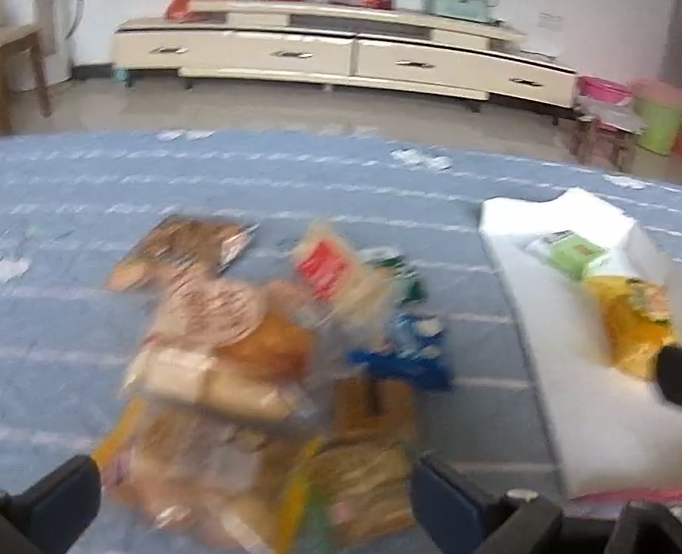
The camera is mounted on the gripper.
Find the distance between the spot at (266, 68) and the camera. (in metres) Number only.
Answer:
2.39
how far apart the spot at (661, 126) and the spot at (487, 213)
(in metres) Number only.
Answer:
2.59
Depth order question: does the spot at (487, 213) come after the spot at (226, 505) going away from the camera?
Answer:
Yes.
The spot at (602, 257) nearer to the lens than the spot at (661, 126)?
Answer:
Yes.
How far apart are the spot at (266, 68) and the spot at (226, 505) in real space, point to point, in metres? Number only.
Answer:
2.41
